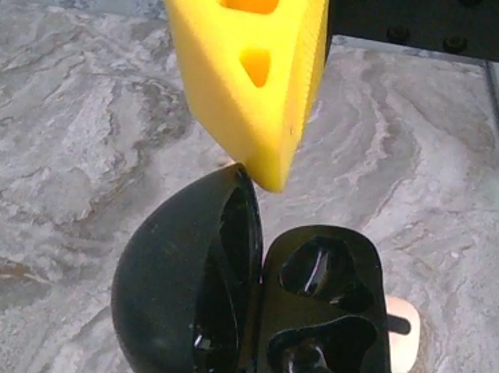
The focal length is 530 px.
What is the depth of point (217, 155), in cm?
44.5
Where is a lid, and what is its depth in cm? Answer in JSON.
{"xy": [186, 277], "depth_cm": 6.7}
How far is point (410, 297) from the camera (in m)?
0.357
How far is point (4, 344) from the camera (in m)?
0.302
